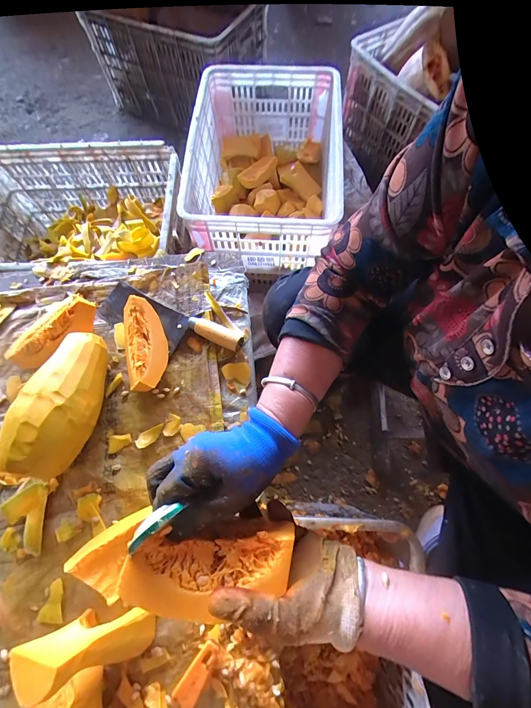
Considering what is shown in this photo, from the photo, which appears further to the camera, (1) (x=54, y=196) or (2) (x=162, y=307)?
(1) (x=54, y=196)

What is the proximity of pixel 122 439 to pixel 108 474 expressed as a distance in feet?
0.175

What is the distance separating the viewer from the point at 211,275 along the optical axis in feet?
1.971

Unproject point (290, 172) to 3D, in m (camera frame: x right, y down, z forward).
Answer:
(0.073, -0.534, 0.922)

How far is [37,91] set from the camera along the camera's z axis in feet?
3.787

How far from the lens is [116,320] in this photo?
57.0 cm

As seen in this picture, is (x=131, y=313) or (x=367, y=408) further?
(x=367, y=408)

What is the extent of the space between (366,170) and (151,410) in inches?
38.25

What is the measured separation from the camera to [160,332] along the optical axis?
1.762 feet

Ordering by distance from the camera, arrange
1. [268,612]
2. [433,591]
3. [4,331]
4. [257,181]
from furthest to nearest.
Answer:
[257,181]
[4,331]
[433,591]
[268,612]

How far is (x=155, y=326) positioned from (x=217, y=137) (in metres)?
0.694

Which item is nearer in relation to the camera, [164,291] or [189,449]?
[189,449]

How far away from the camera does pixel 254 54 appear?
102.9cm

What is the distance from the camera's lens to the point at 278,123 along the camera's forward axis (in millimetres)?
939

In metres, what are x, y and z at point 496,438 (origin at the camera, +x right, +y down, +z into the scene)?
(0.177, 0.065, 0.239)

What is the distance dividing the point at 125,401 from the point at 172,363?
0.323 ft

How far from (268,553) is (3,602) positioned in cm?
41.6

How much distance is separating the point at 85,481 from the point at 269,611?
36.4cm

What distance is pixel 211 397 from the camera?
1.684 feet

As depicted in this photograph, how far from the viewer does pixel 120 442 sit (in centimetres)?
49.6

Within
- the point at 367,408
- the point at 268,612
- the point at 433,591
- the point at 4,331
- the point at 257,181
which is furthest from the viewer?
the point at 257,181

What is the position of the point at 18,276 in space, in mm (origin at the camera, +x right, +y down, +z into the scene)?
(-487, -152, 617)

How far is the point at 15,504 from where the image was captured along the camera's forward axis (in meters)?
0.444
